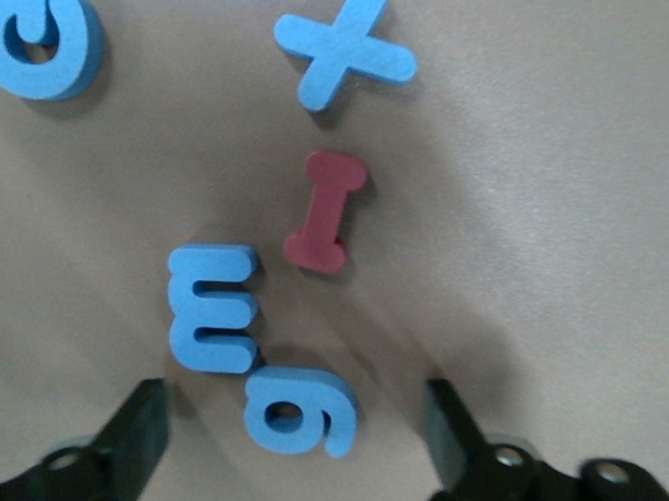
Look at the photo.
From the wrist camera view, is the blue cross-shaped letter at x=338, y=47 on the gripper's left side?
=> No.
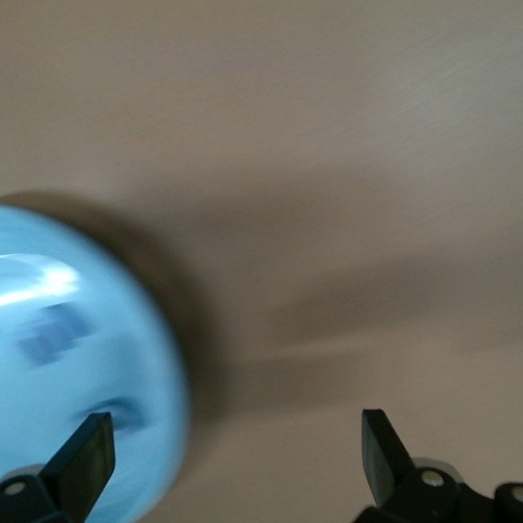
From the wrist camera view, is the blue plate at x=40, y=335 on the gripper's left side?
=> Yes.
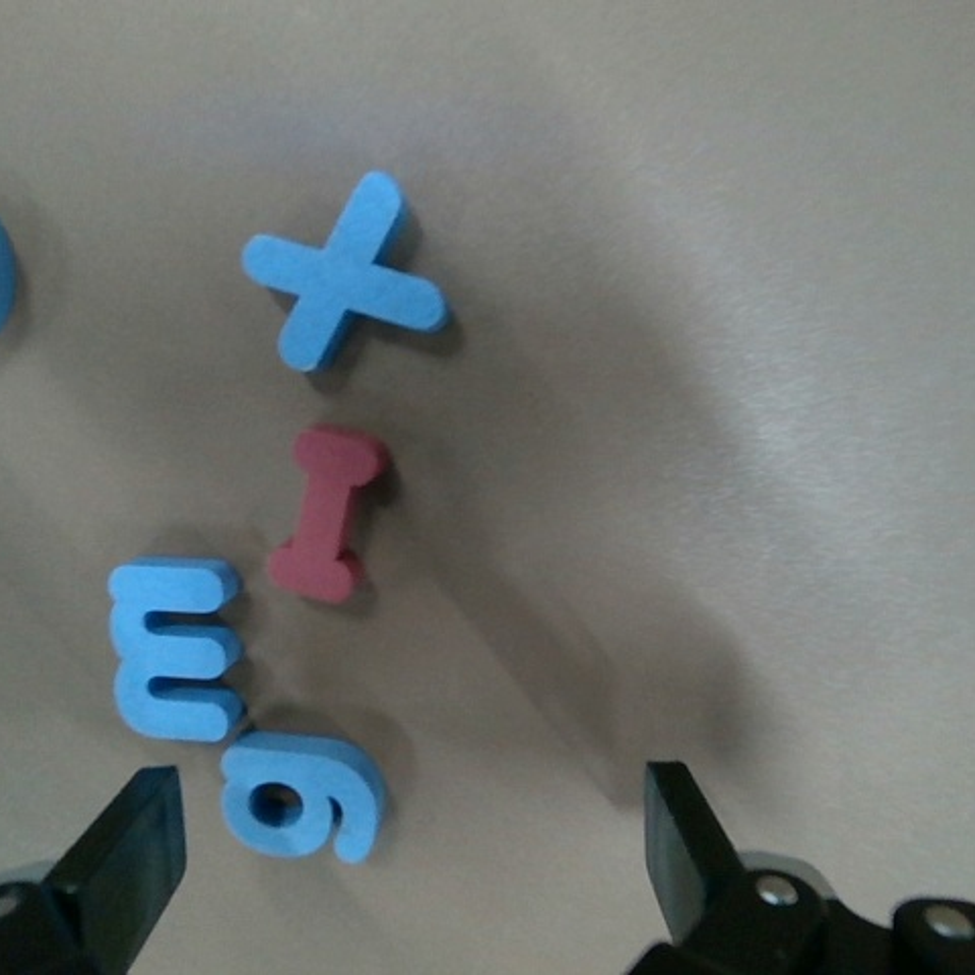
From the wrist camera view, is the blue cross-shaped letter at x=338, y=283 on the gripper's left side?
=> Yes.
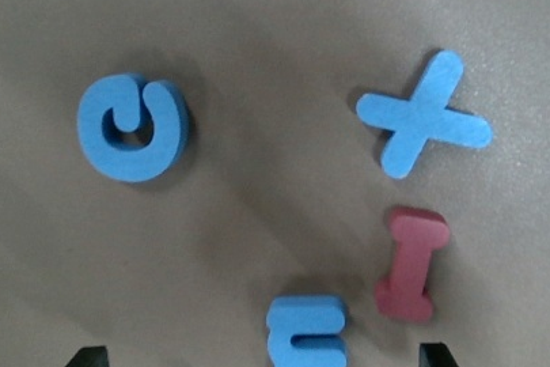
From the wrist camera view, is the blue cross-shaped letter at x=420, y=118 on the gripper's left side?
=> No.
